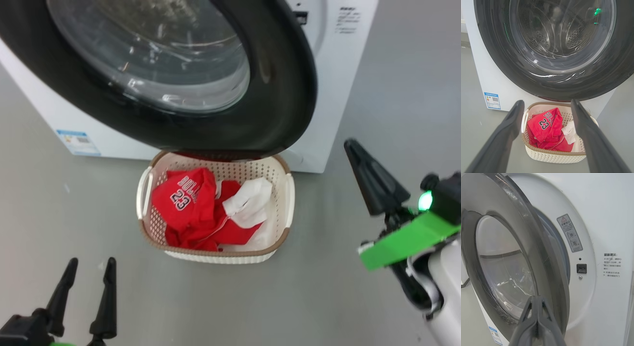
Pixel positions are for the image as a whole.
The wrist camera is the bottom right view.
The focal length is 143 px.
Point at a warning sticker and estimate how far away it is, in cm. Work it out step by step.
Pixel: (569, 233)
Edges: (561, 215), (578, 251)
Span in the image = √((578 − 561)² + (251 − 215)²) = 40 px
Real span ≈ 8.6 cm
Distance from the camera = focal length × real span ÷ span in the image = 143 × 8.6 ÷ 40 = 30.7 cm
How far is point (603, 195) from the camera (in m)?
0.243
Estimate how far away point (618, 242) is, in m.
0.256
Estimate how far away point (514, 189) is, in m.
0.192
